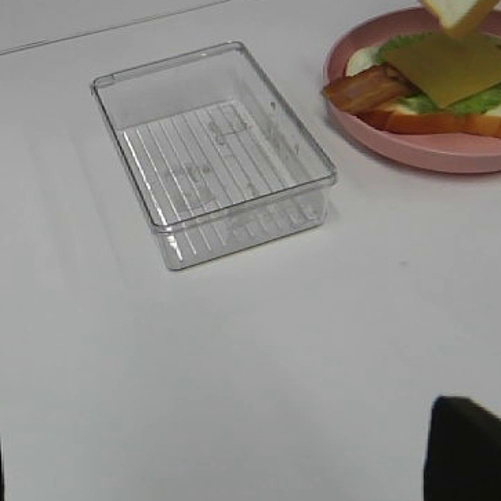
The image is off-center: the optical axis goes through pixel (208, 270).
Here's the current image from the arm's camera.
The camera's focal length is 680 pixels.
Prompt: With axes x right, y down, z forward, give the vector in cm that goes from the camera to the bacon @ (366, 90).
Response: 12.3, -14.1, 53.5

Prompt: What is the position of the cheese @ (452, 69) expressed in the camera frame? Axes: x right, y down, z forward. Answer in cm.
Response: 19.3, -16.0, 54.5

